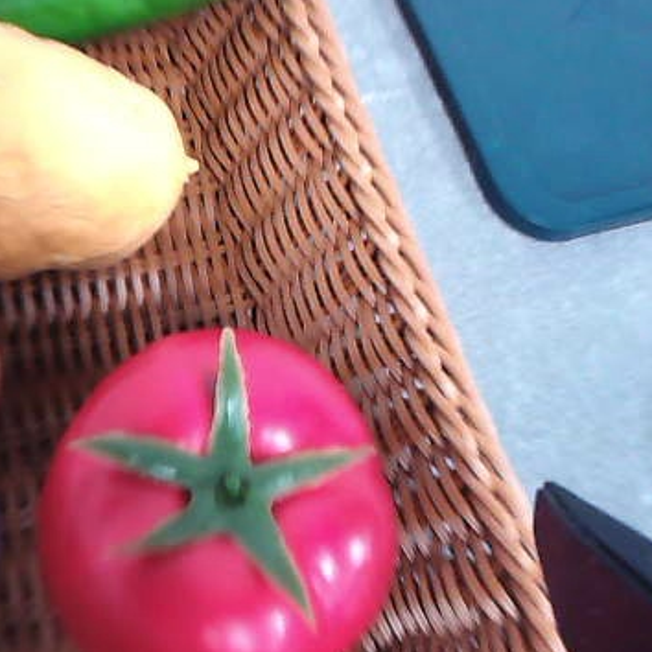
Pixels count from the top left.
Q: Compute the x-y correction (end-effector frame, no approach) needed to point the gripper at the tomato seen at (221, 531). I need it in inches. A rough figure will do. Format: JSON Use signs: + is right and down.
A: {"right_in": 0, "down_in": 1}
Q: would 7.6 inches of forward travel leave the gripper short of the basket seen at (286, 240)
Format: JSON
A: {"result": false}
